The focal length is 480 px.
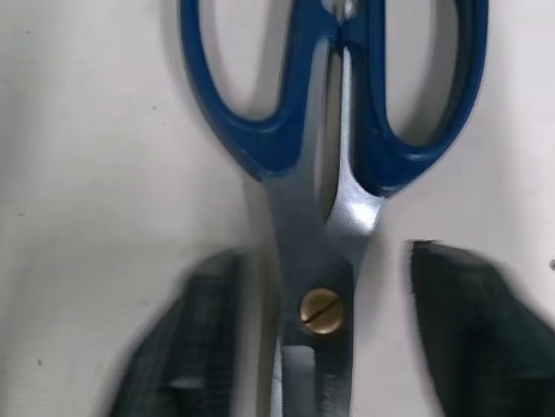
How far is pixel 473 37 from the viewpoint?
0.424 ft

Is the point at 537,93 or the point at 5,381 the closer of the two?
the point at 5,381

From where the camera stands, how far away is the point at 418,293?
95 millimetres

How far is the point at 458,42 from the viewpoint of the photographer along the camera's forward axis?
0.131 m

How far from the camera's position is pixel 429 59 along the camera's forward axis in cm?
12.8

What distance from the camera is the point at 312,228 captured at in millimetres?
107

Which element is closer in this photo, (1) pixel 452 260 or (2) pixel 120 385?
(2) pixel 120 385

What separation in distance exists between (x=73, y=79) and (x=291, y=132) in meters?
0.052

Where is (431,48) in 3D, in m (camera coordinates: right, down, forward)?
(0.041, -0.042, 0.128)

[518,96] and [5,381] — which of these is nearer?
[5,381]

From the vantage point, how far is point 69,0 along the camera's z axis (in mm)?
116

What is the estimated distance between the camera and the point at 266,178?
0.357 ft

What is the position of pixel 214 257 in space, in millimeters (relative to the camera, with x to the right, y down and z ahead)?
(-14, 11, 105)

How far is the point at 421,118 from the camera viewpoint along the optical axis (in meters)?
0.123

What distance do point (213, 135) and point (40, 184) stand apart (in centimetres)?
4.0

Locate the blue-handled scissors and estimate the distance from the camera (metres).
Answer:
[335,73], 0.118 metres

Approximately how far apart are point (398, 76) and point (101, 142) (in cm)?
7.5
